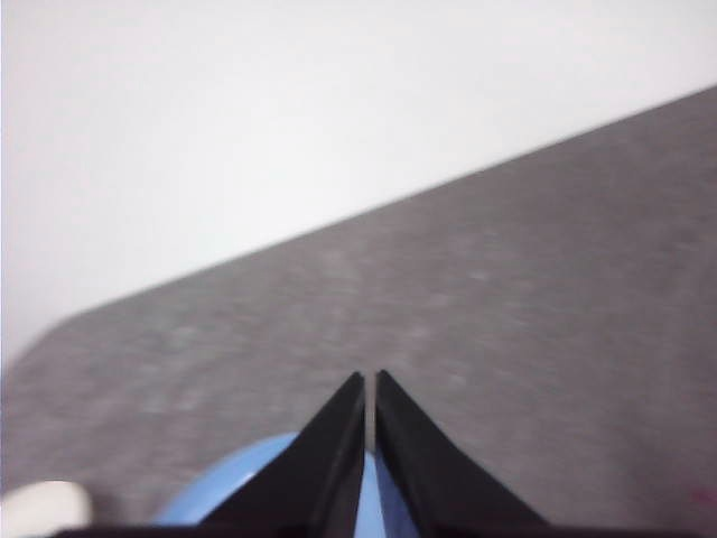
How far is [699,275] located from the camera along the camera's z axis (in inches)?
14.46

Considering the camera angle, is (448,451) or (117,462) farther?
(117,462)

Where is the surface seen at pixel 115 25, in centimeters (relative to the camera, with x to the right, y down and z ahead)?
(-33.7, -32.4, 67.9)

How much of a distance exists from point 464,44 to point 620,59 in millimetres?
186

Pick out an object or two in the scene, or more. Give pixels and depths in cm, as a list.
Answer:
- blue plate (227,474): 36.5 cm
- white plate (46,503): 44.0 cm

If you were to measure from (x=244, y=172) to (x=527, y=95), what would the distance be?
0.417m

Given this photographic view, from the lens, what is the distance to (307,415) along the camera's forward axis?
41.8 cm

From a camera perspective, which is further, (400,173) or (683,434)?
(400,173)

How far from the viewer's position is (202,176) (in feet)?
2.568

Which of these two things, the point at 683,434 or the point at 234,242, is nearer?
the point at 683,434

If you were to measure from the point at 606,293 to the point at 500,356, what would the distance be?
0.322 ft

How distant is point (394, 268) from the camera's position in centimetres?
57.5

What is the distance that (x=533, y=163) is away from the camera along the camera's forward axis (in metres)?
0.663

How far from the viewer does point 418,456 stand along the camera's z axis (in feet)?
0.271

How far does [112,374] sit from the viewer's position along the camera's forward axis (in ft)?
2.127

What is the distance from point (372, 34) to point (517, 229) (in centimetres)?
31.5

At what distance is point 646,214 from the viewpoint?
46.1 centimetres

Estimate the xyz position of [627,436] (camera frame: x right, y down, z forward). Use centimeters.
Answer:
(14.7, 9.5, 28.6)
